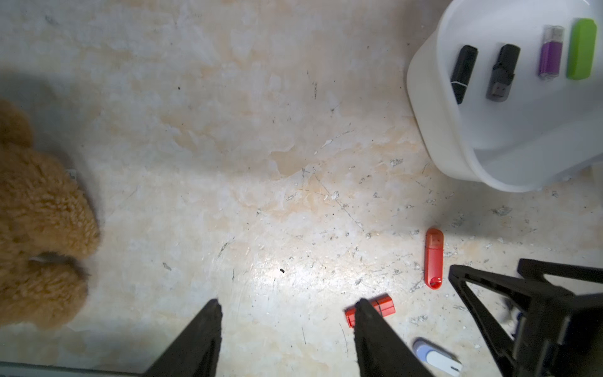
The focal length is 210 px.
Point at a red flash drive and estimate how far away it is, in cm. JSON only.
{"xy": [434, 237], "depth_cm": 23.7}
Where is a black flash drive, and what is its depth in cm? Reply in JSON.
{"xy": [503, 71], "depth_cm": 22.5}
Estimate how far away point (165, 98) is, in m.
0.224
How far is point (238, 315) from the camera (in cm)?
23.7
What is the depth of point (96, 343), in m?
0.232
